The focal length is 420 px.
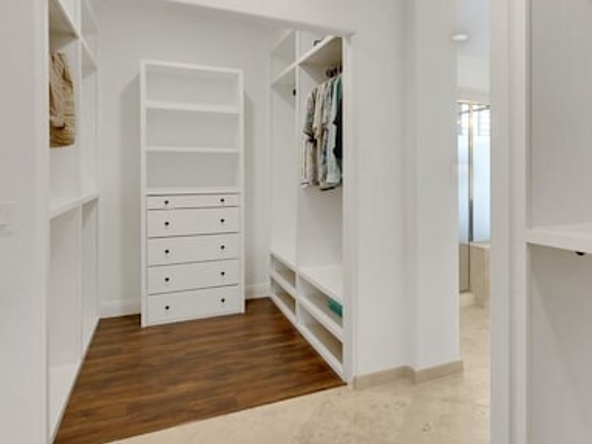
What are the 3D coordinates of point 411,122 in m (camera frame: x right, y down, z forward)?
(0.65, -0.55, 2.23)

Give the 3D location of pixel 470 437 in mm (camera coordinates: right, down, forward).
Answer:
(778, 937, 1856)

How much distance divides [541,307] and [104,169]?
350cm

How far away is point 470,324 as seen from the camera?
3.19 meters

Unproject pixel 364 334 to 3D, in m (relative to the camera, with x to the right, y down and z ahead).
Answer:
(0.39, 0.60, 2.32)

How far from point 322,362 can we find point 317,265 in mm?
772

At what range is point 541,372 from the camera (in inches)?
38.5

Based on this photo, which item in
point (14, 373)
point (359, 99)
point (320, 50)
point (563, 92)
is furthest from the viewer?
point (320, 50)

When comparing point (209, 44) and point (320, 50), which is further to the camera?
point (209, 44)

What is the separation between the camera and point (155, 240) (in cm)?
338

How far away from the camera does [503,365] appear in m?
1.01

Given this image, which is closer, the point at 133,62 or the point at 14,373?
the point at 14,373

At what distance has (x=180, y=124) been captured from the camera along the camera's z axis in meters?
3.81

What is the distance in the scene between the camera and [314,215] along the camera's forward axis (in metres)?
3.23

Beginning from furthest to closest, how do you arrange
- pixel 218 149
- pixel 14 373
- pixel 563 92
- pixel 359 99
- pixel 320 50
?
pixel 218 149 > pixel 320 50 > pixel 359 99 > pixel 14 373 > pixel 563 92

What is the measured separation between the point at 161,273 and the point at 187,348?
27.8 inches

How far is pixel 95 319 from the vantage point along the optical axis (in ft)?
11.4

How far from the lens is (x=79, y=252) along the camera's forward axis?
2694 millimetres

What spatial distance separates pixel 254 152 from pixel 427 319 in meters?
2.40

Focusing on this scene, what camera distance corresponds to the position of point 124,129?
146 inches

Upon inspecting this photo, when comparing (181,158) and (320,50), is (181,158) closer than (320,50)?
No

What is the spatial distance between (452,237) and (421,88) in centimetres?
86

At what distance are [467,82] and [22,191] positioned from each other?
426cm
